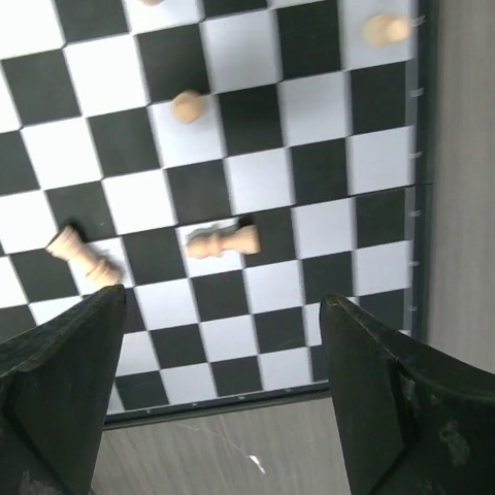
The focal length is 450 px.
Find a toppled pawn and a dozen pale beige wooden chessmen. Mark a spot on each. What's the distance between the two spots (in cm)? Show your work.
Toppled pawn: at (205, 244), depth: about 26.7 cm
Dozen pale beige wooden chessmen: at (66, 246), depth: about 26.0 cm
Offset across the image: about 8.1 cm
Depth offset = 26.7 - 26.0 = 0.7 cm
Total distance = sqrt(offset across the image^2 + depth offset^2) = sqrt(8.1^2 + 0.7^2) = 8.1 cm
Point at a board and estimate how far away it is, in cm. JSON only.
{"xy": [44, 143], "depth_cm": 24.5}
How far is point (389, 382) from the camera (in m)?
0.085
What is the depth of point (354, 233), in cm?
27.9
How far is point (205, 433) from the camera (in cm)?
37.8
